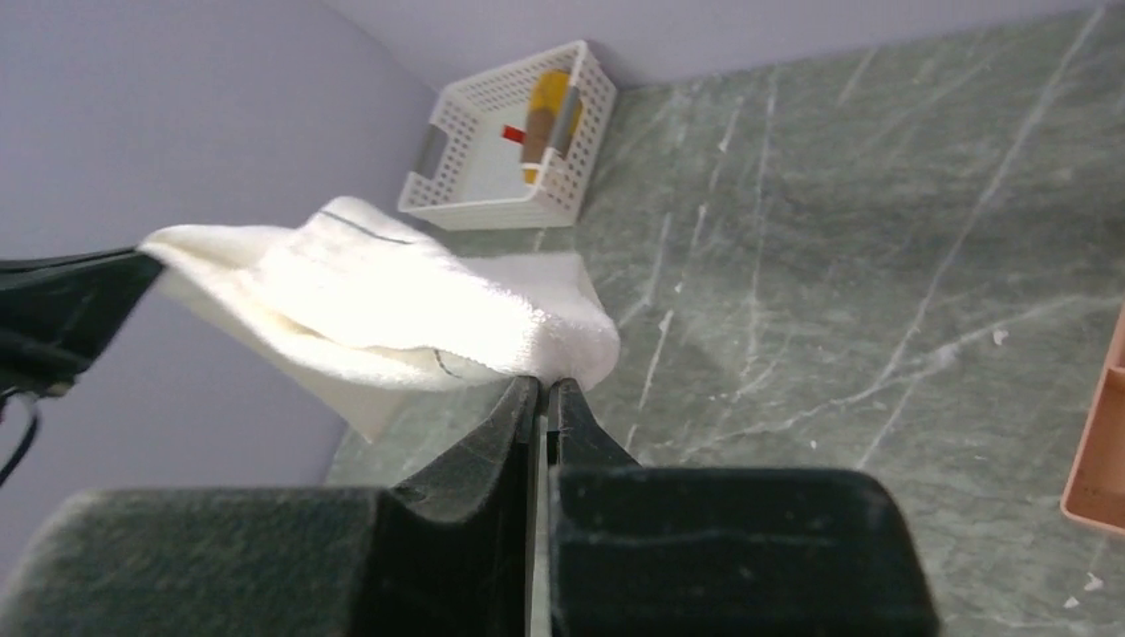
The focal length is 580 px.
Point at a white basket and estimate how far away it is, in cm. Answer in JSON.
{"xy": [474, 171], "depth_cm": 87.1}
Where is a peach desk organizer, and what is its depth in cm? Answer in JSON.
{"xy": [1095, 485], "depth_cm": 32.2}
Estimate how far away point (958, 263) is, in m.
0.408
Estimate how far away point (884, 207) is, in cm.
45.7
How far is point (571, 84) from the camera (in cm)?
64.6
